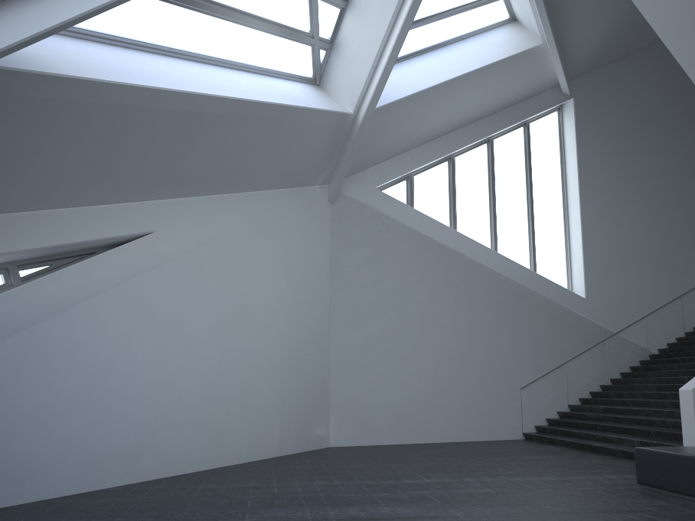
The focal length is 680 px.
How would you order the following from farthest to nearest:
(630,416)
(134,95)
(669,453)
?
(630,416)
(134,95)
(669,453)

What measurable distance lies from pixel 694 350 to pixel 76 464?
614 inches

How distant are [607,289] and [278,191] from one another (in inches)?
406

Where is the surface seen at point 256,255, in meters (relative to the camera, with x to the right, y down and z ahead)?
(-1.71, -0.10, 12.80)

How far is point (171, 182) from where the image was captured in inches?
418

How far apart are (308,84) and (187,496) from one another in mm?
8777

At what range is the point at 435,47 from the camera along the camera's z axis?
16234mm

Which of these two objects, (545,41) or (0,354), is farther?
(545,41)

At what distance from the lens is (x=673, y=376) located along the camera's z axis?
53.4ft

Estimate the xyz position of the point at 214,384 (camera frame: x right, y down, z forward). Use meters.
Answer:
(-2.21, 2.06, 11.27)

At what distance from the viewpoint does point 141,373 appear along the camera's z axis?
9.68m

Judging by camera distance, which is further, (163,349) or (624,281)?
(624,281)

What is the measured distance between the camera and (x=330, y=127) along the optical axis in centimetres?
1386

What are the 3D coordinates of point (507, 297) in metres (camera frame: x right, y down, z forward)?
(4.14, 0.95, 17.55)

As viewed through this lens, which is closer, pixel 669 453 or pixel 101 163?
pixel 669 453

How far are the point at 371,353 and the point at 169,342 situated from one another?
642 cm

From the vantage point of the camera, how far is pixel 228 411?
11.6 m

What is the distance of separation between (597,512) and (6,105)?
750 cm

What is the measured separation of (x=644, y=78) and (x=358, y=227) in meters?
11.3

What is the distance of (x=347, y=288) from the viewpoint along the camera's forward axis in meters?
15.8

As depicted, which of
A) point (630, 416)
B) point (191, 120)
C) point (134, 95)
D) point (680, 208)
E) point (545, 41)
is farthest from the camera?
point (680, 208)

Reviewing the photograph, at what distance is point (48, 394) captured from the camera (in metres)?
8.19

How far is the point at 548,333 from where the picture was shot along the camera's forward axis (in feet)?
58.7
